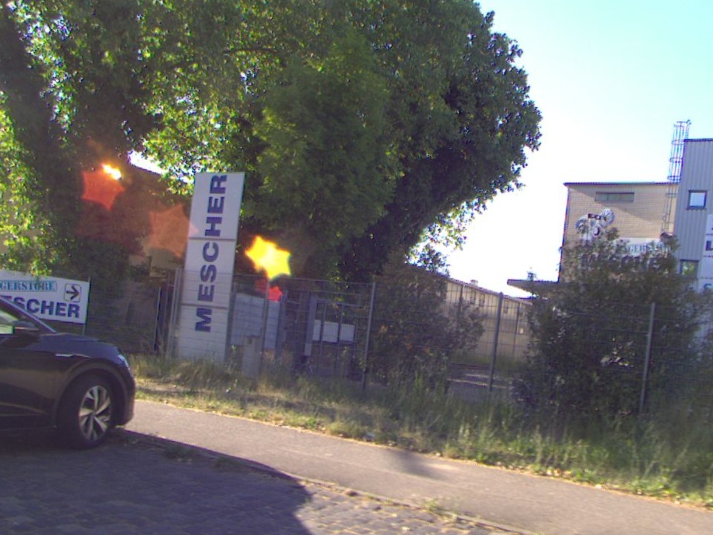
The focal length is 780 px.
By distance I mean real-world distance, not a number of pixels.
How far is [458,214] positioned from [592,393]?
127ft

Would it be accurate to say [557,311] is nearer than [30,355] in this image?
No

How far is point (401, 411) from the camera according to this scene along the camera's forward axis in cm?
1125

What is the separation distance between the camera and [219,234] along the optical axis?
1712cm

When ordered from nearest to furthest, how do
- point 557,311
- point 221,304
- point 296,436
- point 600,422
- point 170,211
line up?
point 296,436 < point 600,422 < point 557,311 < point 221,304 < point 170,211

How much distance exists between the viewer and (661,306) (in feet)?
40.4

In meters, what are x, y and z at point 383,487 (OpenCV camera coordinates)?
(0.26, 1.99, 7.20)

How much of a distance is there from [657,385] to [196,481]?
7531 millimetres

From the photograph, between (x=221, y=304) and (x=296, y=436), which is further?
(x=221, y=304)

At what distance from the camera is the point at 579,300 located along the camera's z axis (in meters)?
13.0

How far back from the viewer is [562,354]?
40.6 ft

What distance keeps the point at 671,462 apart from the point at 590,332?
3.50 meters

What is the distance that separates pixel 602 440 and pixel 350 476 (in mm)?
5211

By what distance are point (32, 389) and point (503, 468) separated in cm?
509

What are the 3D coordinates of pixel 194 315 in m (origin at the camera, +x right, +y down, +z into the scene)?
(-3.50, 1.02, 17.20)

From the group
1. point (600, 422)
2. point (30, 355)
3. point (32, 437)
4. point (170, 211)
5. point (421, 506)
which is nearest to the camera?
point (421, 506)

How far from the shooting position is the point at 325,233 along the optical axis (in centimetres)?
1748

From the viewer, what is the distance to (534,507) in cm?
702

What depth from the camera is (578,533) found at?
20.3 feet

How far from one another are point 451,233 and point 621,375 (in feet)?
126

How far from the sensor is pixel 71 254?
25154mm

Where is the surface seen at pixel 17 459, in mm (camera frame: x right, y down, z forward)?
(-3159, 1734, 7289)

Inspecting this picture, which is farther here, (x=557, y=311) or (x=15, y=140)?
(x=15, y=140)
